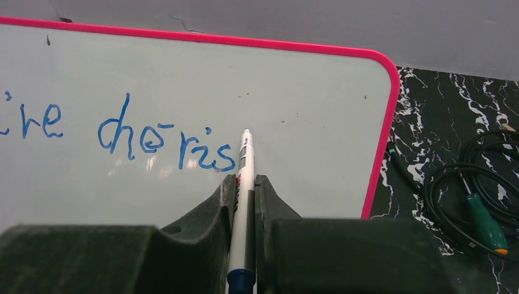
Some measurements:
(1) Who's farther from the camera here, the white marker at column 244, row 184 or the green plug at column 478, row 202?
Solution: green plug
